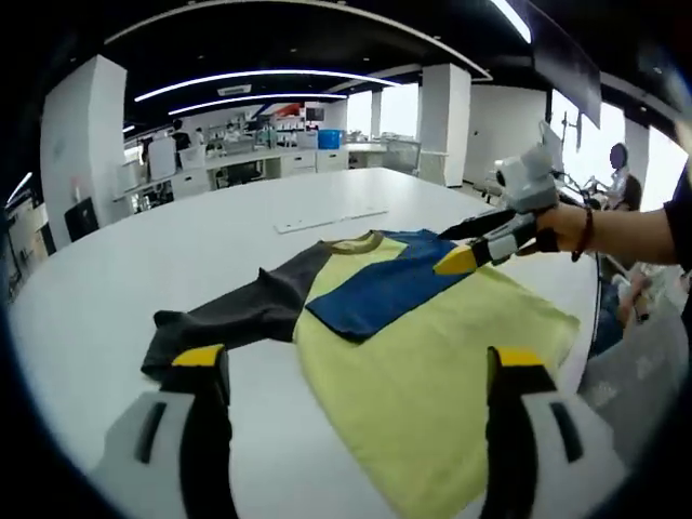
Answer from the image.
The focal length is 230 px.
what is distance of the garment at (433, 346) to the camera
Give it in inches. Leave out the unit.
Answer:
9.3
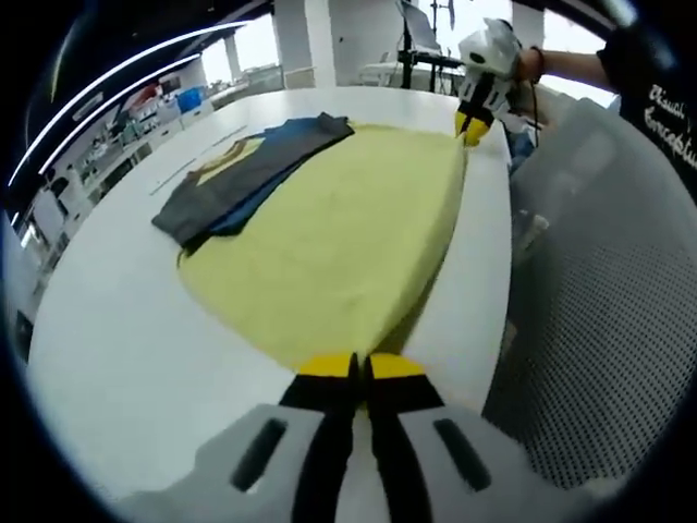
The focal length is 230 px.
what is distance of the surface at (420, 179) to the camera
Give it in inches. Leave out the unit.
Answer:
9.4
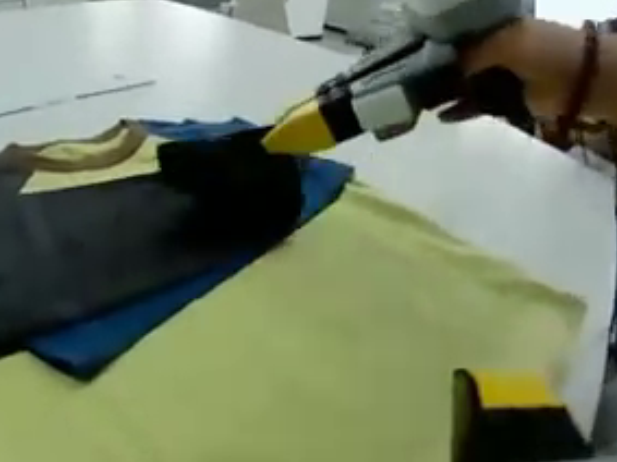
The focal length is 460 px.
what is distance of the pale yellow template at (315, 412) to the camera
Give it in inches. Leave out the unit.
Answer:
8.6
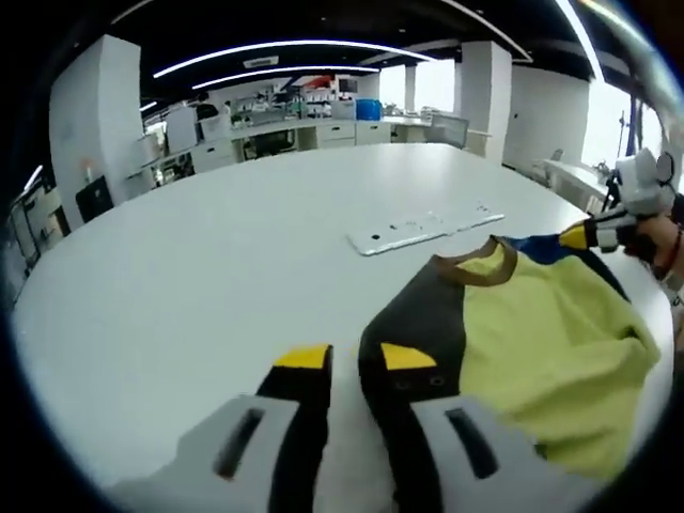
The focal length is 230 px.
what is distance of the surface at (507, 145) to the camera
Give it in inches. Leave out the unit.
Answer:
145.2
